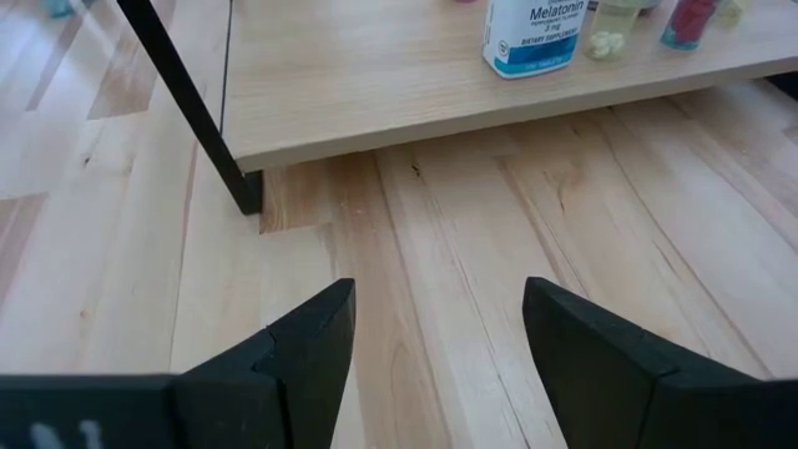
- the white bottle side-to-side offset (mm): right by 55
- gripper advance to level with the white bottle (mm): 145
